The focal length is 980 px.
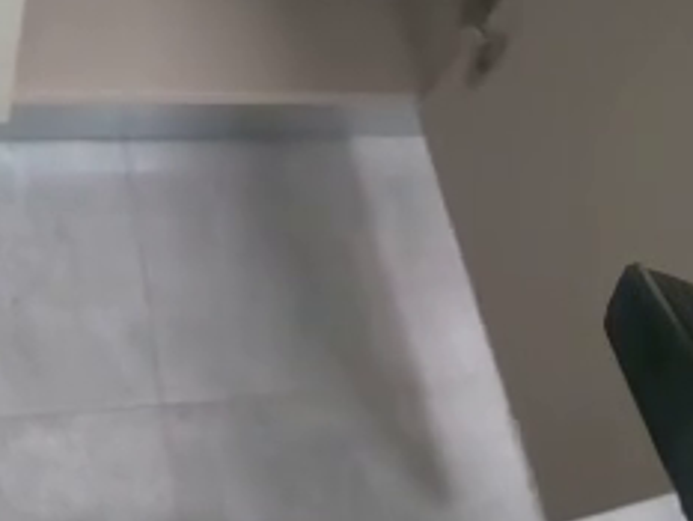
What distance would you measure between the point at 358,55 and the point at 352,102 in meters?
0.045

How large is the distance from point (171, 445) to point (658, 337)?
73.6cm

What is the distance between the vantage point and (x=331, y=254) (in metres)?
0.959

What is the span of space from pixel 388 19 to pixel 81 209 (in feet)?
1.068

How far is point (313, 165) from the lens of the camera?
0.984m

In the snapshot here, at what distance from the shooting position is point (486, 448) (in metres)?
0.953

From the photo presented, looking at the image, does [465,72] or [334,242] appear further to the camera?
[334,242]

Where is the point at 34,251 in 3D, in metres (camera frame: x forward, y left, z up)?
(0.835, 0.282, 0.010)

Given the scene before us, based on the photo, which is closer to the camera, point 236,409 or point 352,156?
point 236,409

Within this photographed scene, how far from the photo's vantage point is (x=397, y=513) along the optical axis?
2.897 feet

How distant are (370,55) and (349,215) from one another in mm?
174

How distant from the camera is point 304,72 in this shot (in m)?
0.834

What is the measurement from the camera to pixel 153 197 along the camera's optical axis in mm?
900

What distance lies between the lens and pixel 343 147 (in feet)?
3.294

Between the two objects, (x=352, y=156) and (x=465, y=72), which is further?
(x=352, y=156)

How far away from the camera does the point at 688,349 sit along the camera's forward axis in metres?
0.118

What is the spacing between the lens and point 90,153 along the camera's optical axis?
34.89 inches

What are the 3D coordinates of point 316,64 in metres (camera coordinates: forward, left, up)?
(0.848, 0.030, 0.168)

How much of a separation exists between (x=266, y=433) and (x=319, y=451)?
5.3 centimetres

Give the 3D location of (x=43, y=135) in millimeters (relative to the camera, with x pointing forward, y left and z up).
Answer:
(873, 284, 118)

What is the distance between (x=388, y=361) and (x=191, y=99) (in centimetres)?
32.5
